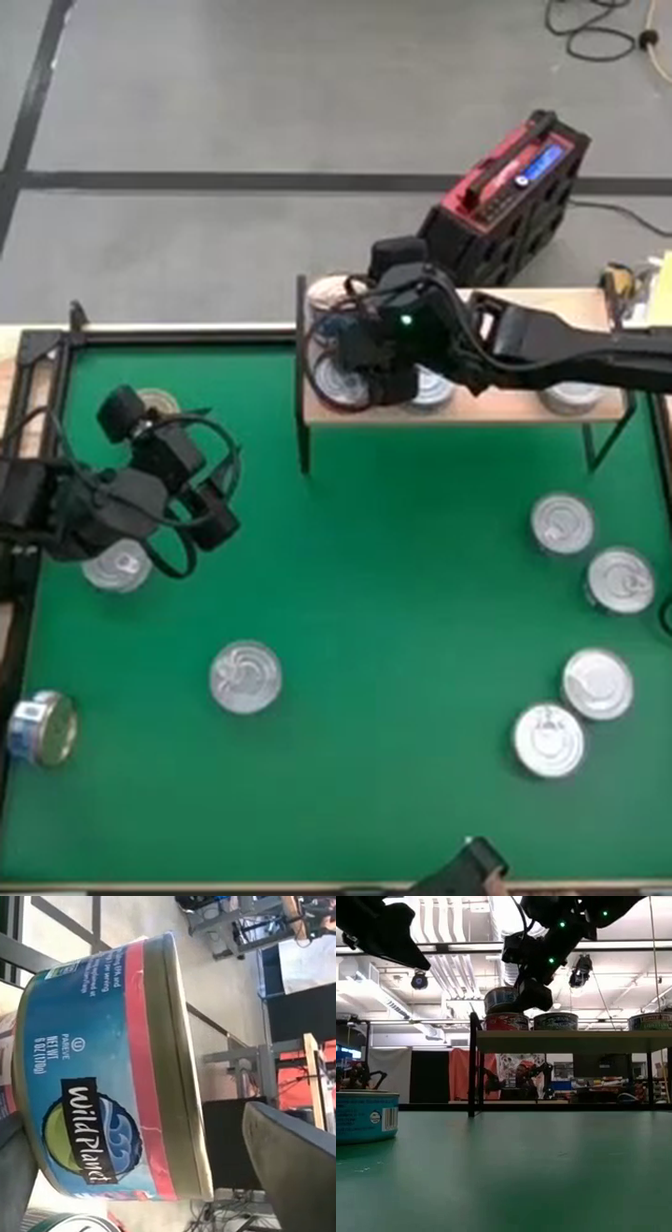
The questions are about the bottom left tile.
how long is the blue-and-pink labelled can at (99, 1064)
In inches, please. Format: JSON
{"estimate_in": 2.7}
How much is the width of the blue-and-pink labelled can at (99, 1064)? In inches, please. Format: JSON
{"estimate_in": 1.9}
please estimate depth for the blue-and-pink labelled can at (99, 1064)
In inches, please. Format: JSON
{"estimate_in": 3.3}
